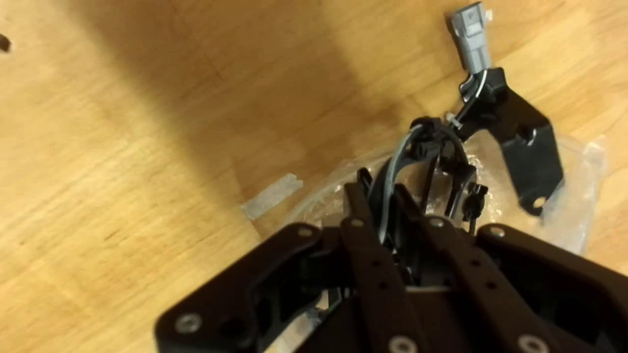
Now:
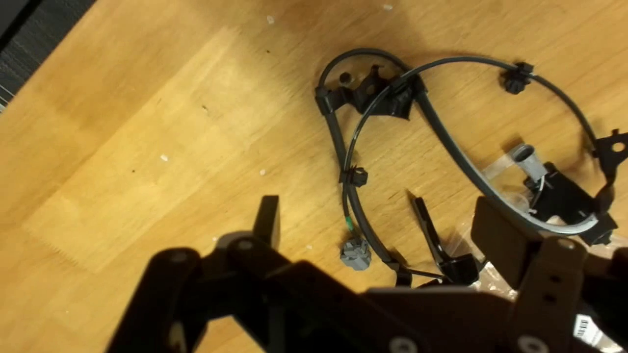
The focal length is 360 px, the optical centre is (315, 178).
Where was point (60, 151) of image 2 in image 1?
out of view
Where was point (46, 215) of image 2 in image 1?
out of view
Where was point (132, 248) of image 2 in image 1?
out of view
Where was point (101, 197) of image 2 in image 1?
out of view
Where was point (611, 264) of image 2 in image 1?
on the gripper
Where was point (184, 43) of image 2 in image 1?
out of view
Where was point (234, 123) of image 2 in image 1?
out of view
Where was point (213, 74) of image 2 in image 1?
out of view
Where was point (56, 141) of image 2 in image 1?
out of view
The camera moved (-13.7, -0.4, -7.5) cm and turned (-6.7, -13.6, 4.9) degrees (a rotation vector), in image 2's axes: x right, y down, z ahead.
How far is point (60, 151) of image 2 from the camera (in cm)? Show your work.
Match in image 1: out of view, so can't triangulate
Estimated depth ~ 29.5 cm
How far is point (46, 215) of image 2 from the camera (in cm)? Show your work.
Match in image 1: out of view, so can't triangulate
Estimated depth ~ 32.1 cm
